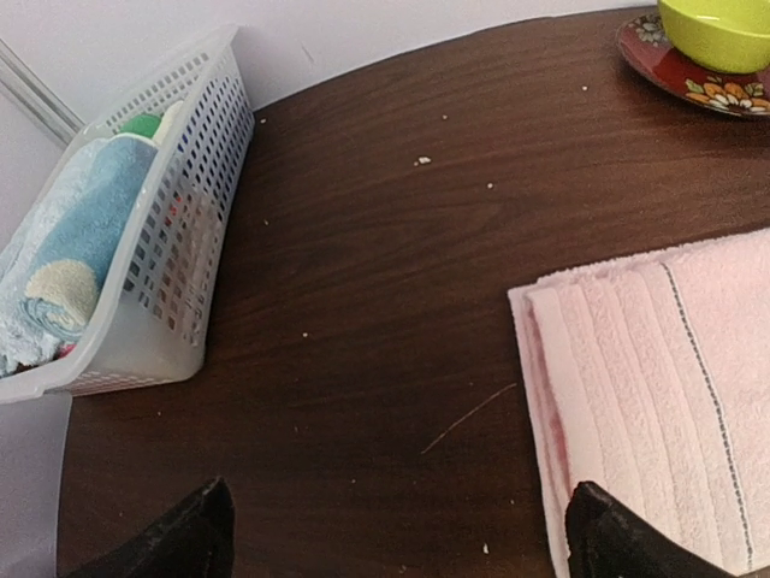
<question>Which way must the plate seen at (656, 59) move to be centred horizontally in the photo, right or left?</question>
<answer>left</answer>
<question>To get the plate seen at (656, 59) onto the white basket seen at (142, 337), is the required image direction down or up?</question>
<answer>down</answer>
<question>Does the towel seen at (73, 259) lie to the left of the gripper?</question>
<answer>yes</answer>
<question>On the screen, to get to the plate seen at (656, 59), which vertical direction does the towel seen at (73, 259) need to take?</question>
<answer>up</answer>
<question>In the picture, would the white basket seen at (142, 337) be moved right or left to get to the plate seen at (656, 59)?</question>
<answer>right</answer>
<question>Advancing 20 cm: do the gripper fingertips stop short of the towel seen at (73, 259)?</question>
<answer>no</answer>
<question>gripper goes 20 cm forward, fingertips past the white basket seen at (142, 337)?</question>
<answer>yes</answer>
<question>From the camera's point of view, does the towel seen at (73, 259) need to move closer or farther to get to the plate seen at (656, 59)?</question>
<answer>farther</answer>
